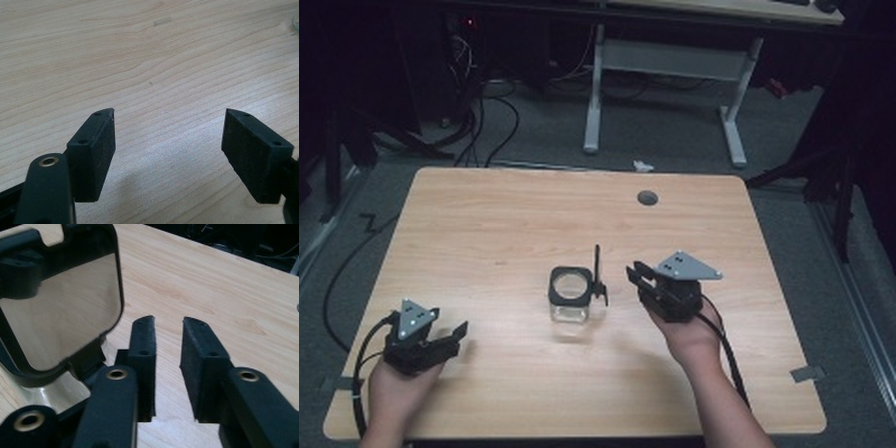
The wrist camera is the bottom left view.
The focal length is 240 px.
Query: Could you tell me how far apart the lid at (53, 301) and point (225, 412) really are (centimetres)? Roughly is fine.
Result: 9 centimetres
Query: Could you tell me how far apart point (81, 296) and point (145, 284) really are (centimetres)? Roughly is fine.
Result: 24 centimetres
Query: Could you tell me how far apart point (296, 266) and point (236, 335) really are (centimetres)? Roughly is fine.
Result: 143 centimetres
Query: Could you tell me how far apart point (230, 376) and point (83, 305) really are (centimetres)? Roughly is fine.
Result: 9 centimetres
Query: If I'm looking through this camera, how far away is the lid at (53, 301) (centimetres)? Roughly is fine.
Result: 12 centimetres
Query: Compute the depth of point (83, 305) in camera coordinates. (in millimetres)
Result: 136 millimetres
